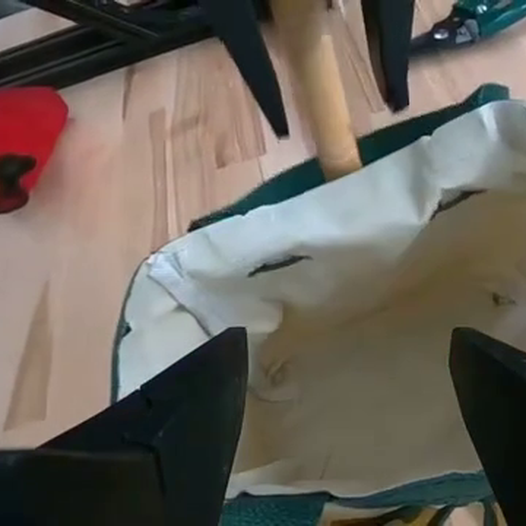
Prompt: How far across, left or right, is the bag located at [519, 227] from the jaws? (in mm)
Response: Right 79 millimeters.

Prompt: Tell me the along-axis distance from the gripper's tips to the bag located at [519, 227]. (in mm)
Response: Roughly 102 millimeters.

